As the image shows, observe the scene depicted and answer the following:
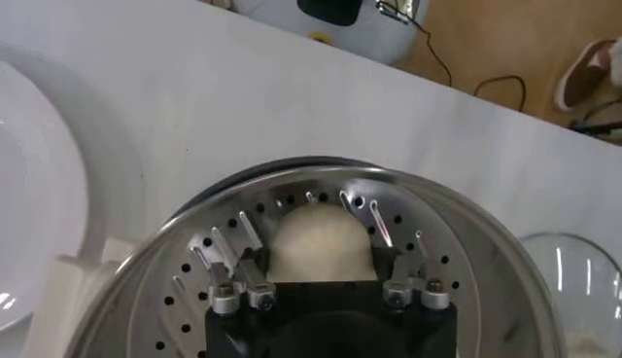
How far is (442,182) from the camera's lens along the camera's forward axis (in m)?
0.415

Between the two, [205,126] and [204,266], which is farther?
[205,126]

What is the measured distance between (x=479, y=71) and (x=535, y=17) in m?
0.275

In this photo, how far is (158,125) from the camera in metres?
0.359

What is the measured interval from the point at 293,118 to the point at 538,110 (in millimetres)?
1148

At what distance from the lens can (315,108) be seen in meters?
0.381

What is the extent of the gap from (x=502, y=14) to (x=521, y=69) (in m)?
0.200

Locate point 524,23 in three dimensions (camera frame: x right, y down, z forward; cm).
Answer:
(73.5, -55.9, 110.2)

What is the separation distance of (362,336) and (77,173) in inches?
13.44

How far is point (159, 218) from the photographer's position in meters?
0.372

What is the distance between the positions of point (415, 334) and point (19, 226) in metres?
0.419

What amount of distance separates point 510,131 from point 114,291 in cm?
46.3

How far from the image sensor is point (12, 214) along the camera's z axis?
0.342 metres

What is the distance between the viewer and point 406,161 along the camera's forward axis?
1.327 feet

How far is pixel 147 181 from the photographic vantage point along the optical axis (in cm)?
36.5

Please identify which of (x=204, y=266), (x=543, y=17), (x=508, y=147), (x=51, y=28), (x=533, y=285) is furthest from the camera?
(x=543, y=17)

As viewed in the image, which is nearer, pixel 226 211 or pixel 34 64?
pixel 226 211

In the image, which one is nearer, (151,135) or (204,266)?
(204,266)

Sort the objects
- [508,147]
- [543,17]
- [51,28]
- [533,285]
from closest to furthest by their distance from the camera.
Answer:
[533,285] → [51,28] → [508,147] → [543,17]

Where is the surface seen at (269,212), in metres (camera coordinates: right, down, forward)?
(-0.034, 0.022, 0.252)

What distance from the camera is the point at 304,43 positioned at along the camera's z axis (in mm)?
371

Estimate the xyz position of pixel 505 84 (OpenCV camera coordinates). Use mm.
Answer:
(678, -353, 1117)

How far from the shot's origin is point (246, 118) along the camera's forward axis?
14.64 inches
